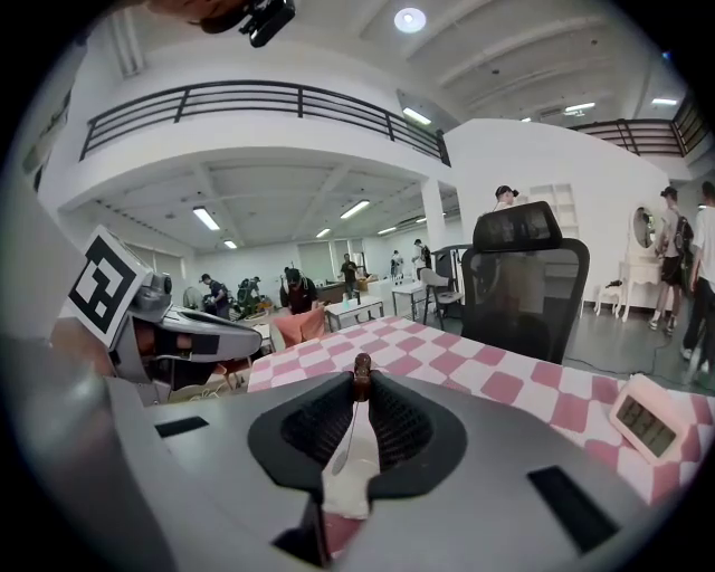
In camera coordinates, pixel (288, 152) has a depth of 61.0 inches.
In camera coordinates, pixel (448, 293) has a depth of 84.7 inches.
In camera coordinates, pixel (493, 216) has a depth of 22.8 inches.
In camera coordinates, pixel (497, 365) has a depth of 12.1 inches.
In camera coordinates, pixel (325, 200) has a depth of 146.5 inches.
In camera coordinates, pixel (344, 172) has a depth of 92.8 inches.
